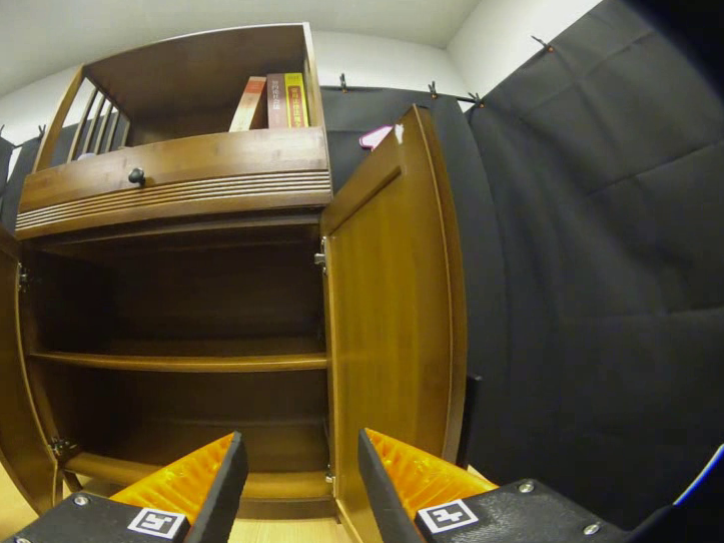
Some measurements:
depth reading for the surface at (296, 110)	62.5cm
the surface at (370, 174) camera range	26.1cm
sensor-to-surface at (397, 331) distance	23.3cm
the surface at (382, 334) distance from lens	26.3cm
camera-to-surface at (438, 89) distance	123.0cm
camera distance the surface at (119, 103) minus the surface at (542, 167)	-27.3cm
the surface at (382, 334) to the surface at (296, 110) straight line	61.0cm
